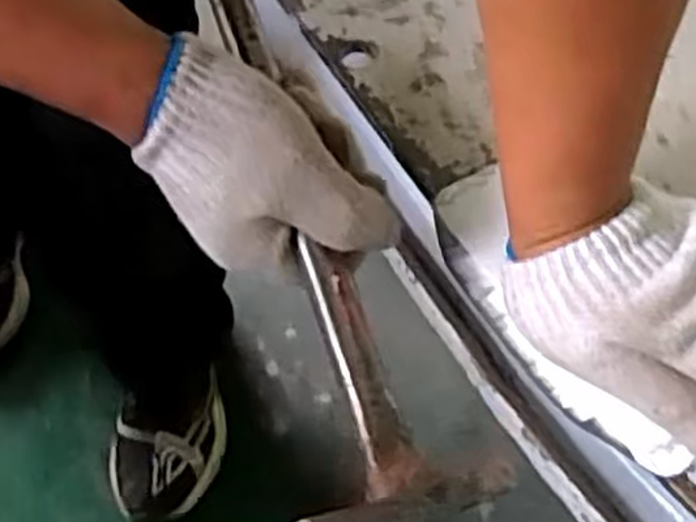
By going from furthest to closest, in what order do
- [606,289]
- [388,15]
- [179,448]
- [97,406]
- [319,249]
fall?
[97,406] → [179,448] → [388,15] → [319,249] → [606,289]

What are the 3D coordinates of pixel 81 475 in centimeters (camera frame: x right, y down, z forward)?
(-27.7, 22.3, 96.3)

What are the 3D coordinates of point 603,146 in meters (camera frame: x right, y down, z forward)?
(0.104, -0.046, 0.370)

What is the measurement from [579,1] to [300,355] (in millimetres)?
768

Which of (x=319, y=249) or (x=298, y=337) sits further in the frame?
(x=298, y=337)

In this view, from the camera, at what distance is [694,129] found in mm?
502

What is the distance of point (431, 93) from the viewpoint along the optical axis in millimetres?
526

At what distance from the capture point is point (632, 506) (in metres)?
0.50

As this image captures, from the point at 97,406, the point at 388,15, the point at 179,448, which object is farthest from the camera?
the point at 97,406

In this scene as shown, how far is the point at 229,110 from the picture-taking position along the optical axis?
40.1cm

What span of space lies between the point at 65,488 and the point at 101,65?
2.223ft

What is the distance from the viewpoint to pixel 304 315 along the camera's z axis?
1057mm

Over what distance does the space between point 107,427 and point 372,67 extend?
0.61 metres

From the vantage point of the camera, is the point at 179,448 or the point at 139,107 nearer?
the point at 139,107

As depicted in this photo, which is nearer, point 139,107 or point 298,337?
point 139,107

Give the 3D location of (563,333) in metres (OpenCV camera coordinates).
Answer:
(0.093, 0.031, 0.397)

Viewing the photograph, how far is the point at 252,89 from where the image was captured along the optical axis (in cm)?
40.6

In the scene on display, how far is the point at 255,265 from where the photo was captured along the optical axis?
0.44m

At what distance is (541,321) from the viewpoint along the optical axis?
40.5 cm

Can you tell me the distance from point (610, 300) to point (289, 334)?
69.3 cm

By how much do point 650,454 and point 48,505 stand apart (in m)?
0.72

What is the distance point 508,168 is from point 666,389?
0.382 feet

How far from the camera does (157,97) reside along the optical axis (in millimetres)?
398
